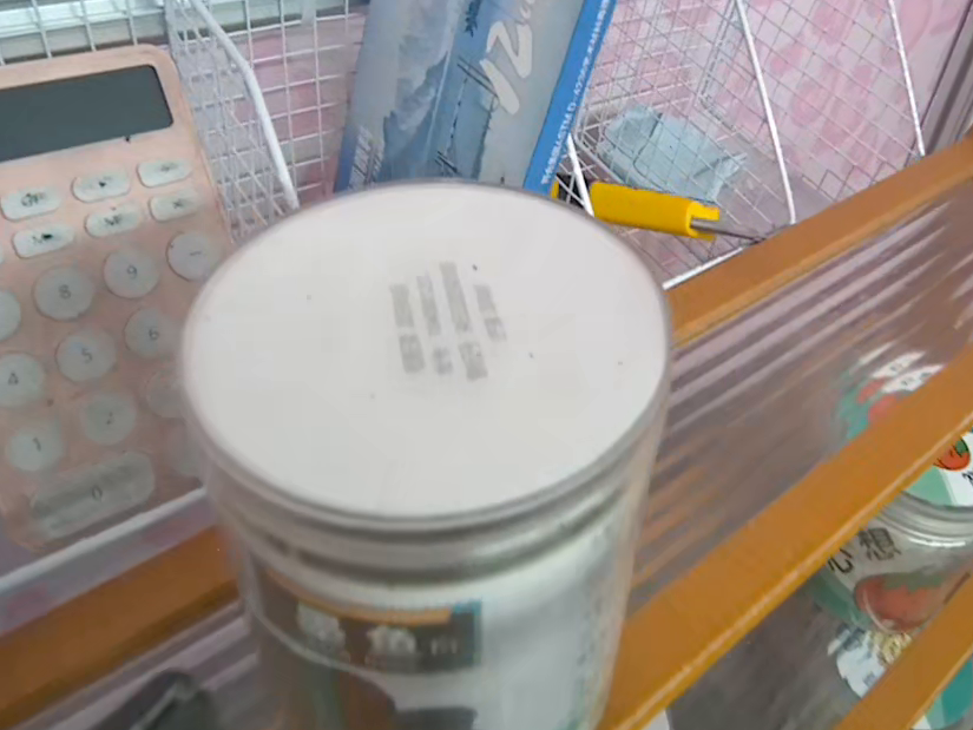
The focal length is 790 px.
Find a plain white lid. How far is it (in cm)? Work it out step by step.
Location: (373, 440)
Opposite edges: (183, 382), (667, 319)
Span in pixels = sqrt((667 - 183)**2 + (382 - 319)**2) = 488 px
Actual span ~ 7.8 cm
Distance from the camera = focal length * actual span / span in pixels = 790 * 7.8 / 488 = 12.6 cm
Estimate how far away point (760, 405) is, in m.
0.264
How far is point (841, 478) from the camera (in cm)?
24.6
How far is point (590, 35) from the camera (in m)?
0.246
